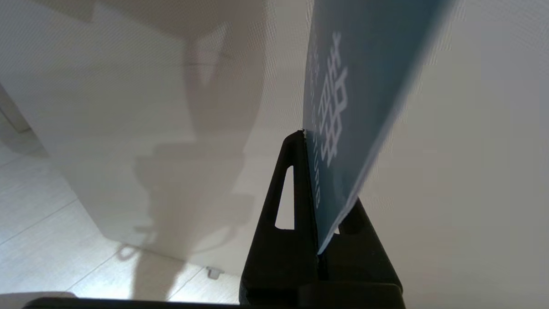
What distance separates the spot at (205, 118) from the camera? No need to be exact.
20 centimeters

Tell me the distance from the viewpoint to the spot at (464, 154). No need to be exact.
17 centimeters

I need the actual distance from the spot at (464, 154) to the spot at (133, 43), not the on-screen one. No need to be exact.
20 centimeters

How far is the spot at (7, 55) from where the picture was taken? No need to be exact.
20 centimeters

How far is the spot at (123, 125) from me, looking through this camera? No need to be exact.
24 centimeters

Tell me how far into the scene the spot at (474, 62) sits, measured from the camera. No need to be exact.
13 centimeters

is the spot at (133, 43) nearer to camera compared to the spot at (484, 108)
No

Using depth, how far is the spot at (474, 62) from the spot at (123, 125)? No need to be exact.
24 centimeters

